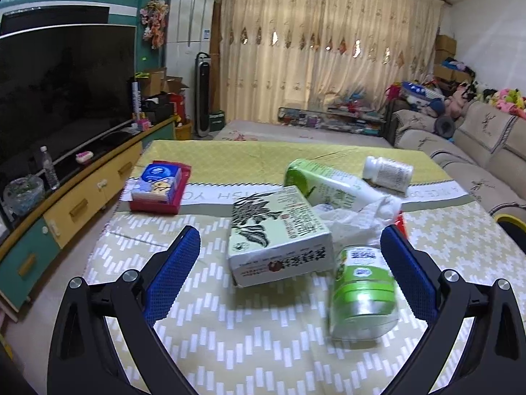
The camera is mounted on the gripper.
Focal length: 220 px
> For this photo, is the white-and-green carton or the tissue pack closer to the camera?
The white-and-green carton
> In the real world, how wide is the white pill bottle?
0.048 metres
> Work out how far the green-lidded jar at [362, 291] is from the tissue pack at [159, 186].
0.254 metres
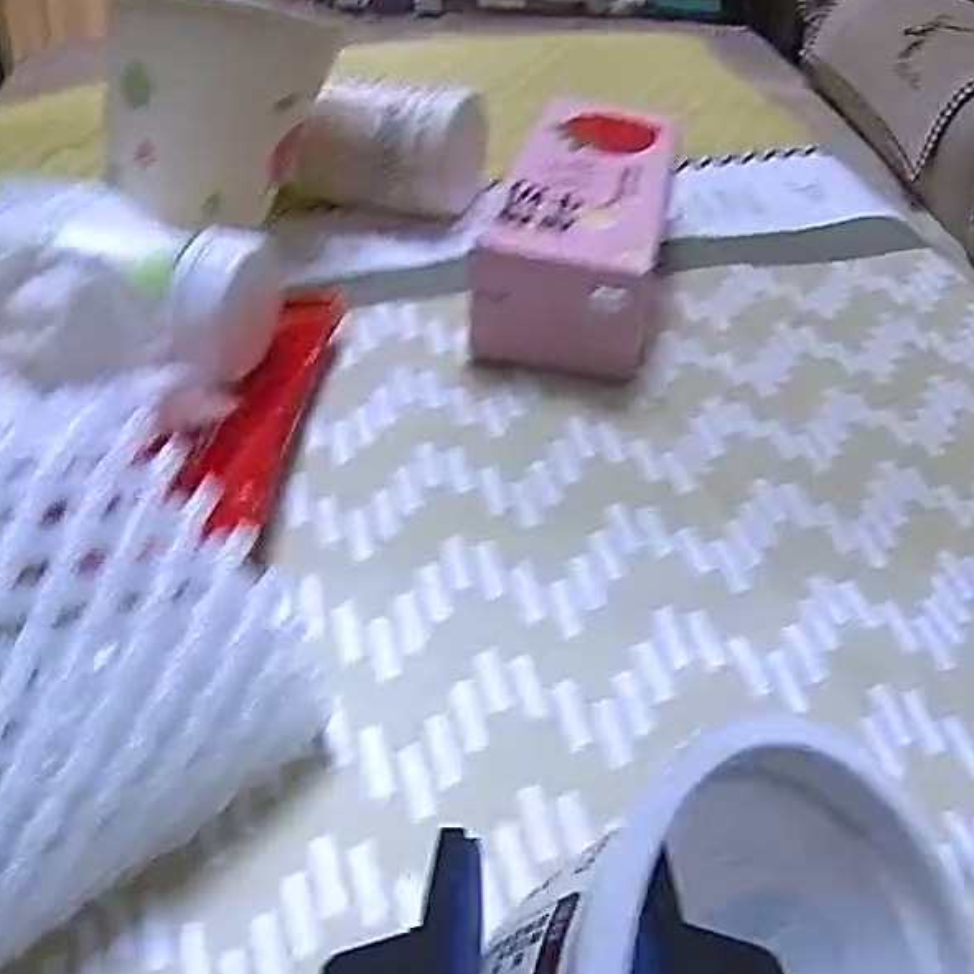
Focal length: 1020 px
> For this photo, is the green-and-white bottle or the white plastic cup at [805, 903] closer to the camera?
The white plastic cup
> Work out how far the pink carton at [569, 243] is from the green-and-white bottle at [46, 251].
0.142 metres
